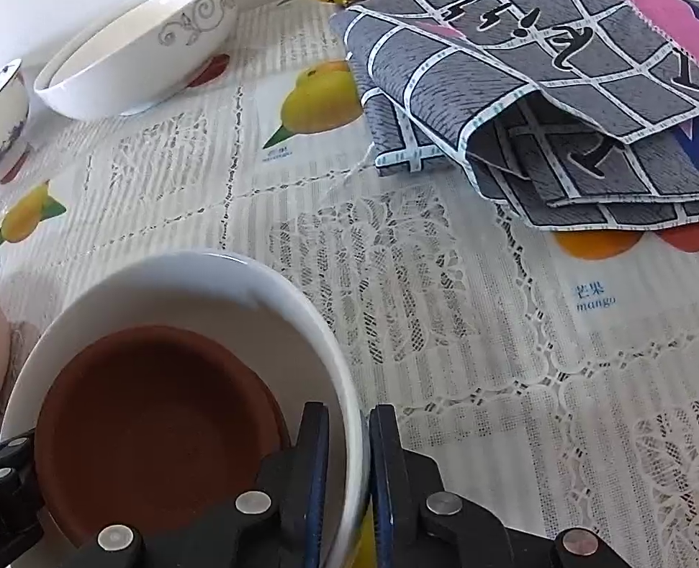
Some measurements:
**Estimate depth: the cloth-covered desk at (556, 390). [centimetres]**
About 13.5 cm

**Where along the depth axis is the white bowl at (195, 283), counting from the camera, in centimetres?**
About 13.2 cm

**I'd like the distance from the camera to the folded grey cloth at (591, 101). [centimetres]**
About 15.9 cm

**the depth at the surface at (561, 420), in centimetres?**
About 13.0 cm

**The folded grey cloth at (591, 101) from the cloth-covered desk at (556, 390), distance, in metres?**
About 0.122 m

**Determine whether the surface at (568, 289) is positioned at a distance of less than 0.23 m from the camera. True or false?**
True

